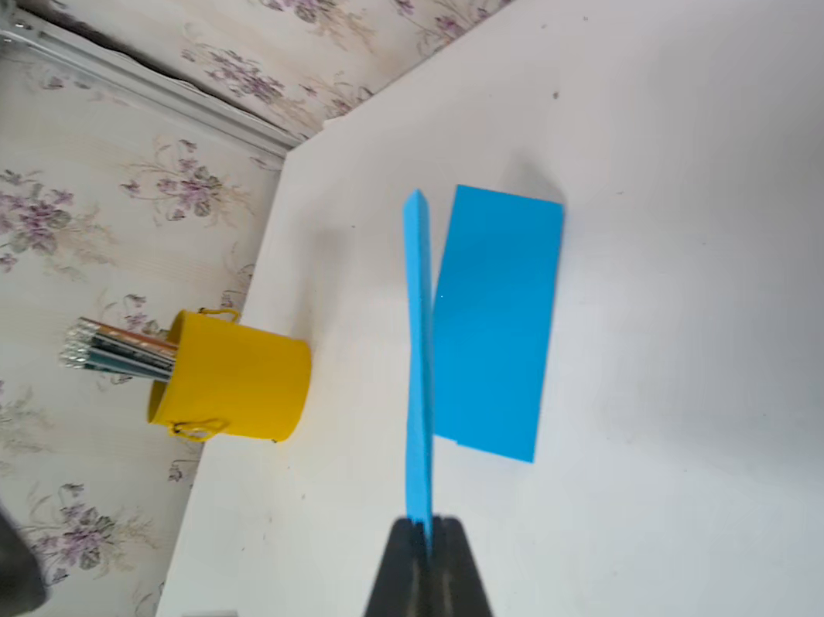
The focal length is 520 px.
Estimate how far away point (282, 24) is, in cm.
55.4
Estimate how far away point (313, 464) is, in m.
0.42
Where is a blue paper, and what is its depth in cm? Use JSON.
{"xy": [501, 253], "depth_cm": 26.2}
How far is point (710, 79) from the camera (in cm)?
22.0
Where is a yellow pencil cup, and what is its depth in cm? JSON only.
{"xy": [238, 385], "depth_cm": 44.2}
